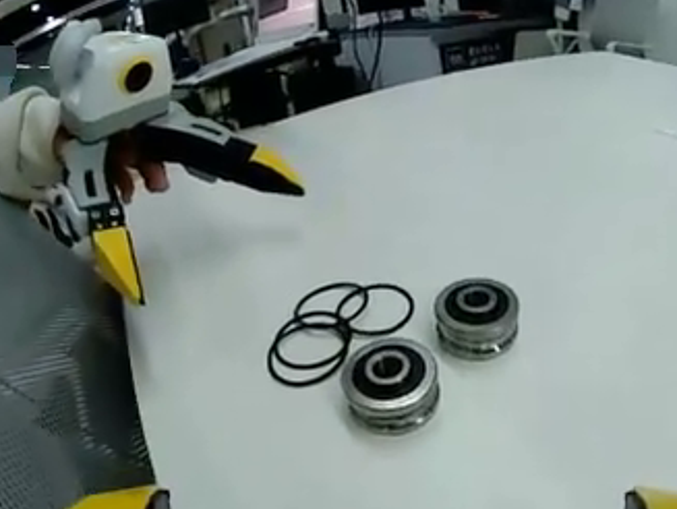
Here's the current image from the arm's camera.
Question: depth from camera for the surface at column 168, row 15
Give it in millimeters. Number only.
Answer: 3139

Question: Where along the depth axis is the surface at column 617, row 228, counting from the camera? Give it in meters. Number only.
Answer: 0.258

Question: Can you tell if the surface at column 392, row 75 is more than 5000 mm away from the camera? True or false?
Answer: False

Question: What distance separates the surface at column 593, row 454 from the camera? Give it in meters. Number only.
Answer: 0.137

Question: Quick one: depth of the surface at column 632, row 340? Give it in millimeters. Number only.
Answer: 177

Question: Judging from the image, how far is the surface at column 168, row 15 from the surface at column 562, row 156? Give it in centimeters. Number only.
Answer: 377.6

